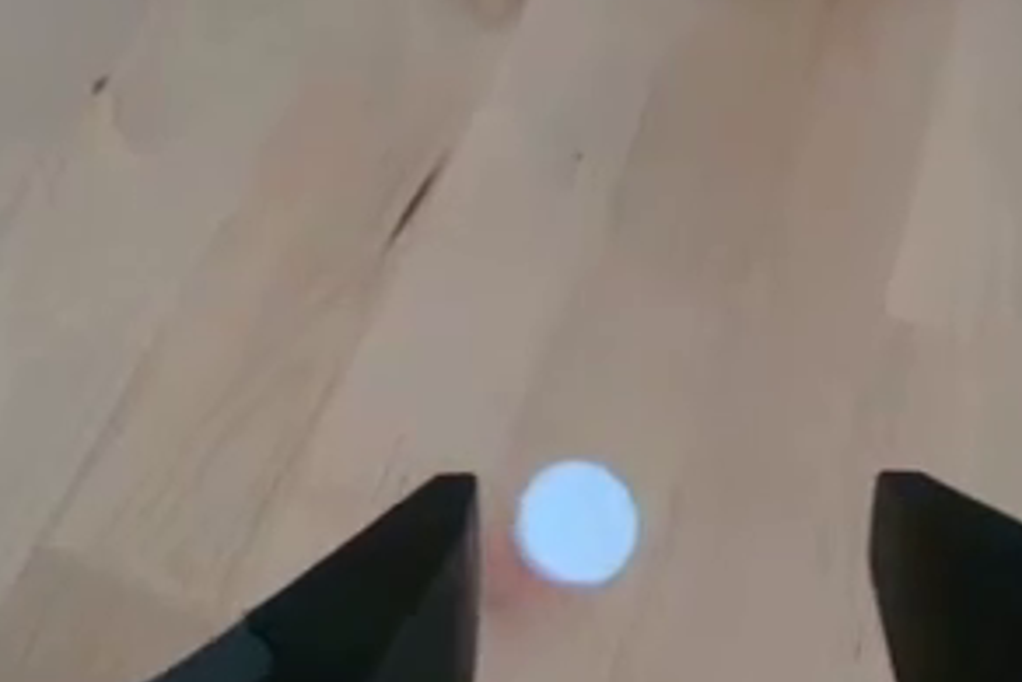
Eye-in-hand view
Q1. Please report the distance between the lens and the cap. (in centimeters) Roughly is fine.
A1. Roughly 24 cm.

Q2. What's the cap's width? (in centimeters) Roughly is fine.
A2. My estimate is 3 cm.

